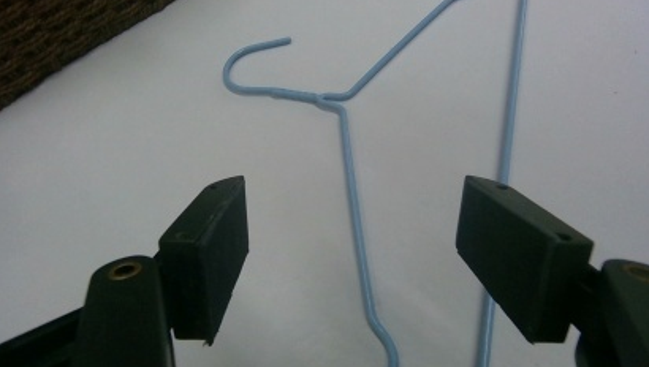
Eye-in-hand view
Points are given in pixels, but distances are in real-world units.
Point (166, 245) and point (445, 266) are 14 cm apart.
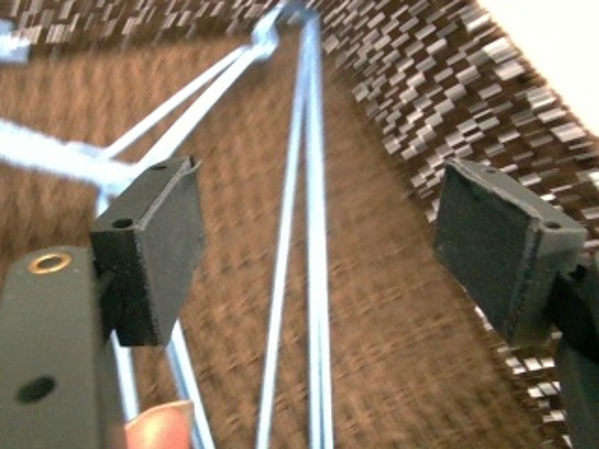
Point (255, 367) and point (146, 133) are 15 cm apart.
